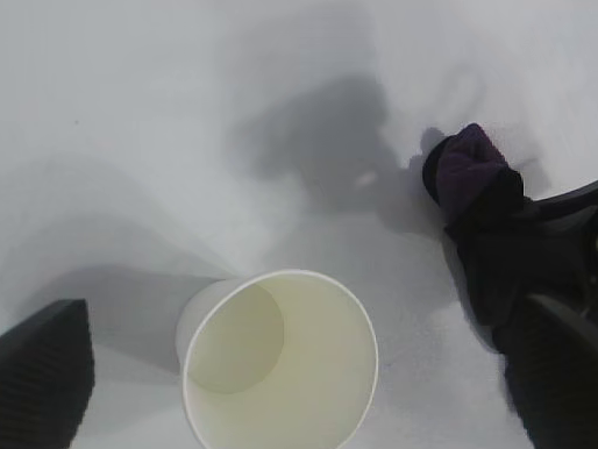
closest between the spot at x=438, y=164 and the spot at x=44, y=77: The spot at x=44, y=77.
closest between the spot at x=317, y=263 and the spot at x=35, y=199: The spot at x=35, y=199.
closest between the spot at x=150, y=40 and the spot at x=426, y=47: The spot at x=150, y=40.
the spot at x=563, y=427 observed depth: 10.4 centimeters.
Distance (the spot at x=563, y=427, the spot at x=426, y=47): 24.7 centimeters.
